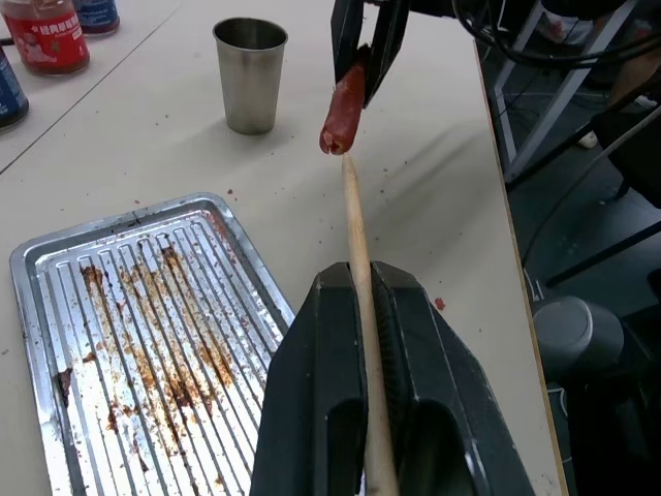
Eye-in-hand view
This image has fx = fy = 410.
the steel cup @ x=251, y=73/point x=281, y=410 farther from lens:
the steel cup @ x=251, y=73
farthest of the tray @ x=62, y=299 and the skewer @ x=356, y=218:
the tray
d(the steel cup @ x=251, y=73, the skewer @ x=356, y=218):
272 millimeters
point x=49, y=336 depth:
223 millimeters
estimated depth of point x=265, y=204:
327 millimeters
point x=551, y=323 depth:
428 millimeters
